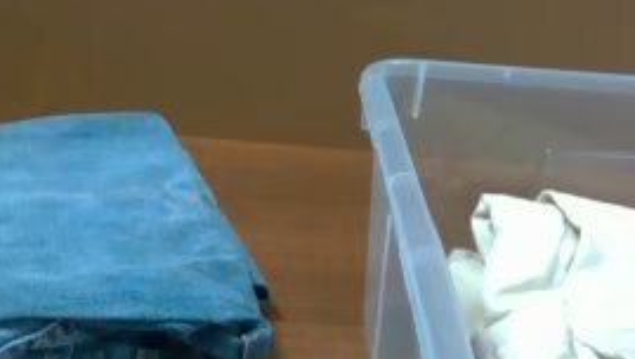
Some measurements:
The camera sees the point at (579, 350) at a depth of 0.273 meters.
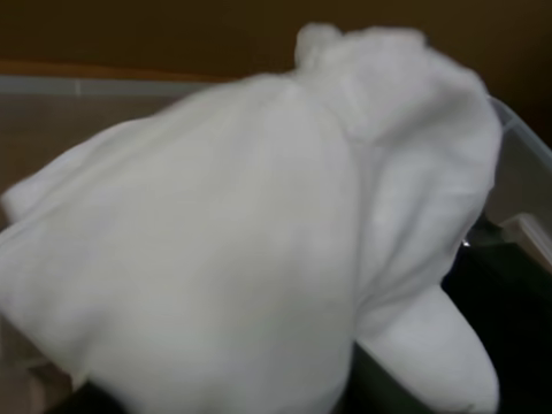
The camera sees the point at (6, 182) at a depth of 0.175 meters.
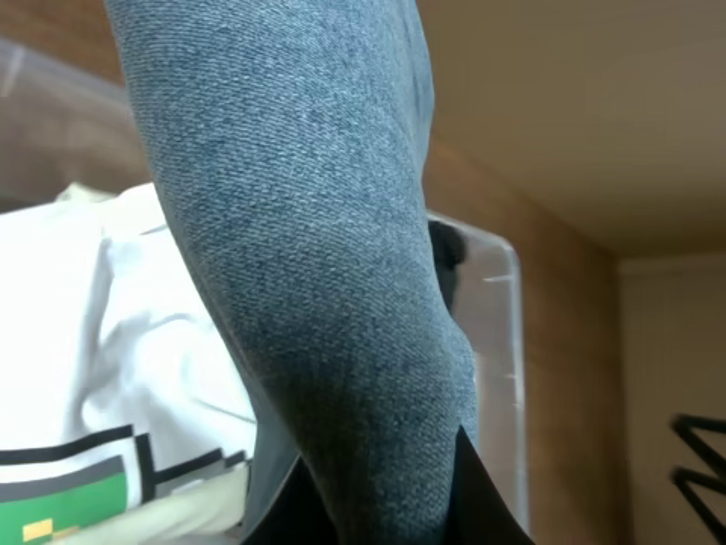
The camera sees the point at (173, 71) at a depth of 0.072 meters.
